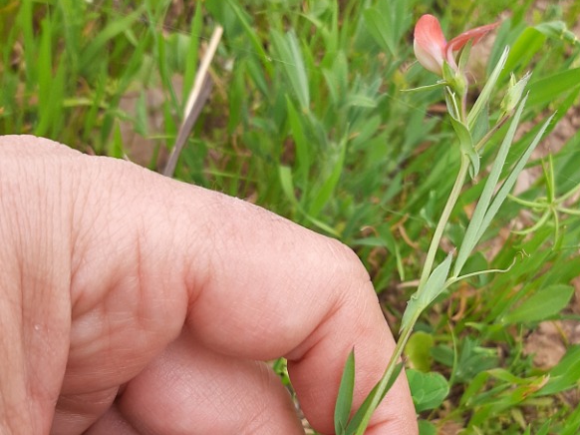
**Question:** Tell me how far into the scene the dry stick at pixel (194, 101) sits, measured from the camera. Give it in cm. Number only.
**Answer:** 32.2

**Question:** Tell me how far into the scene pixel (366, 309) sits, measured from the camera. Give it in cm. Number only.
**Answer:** 27.6

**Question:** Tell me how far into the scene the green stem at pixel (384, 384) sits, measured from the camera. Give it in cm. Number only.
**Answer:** 23.2

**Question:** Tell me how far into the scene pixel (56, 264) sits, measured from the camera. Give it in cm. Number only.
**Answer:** 23.8

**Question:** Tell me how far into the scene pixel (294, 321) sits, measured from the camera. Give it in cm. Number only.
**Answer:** 26.9

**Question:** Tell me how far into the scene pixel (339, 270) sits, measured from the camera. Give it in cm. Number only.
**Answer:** 27.0

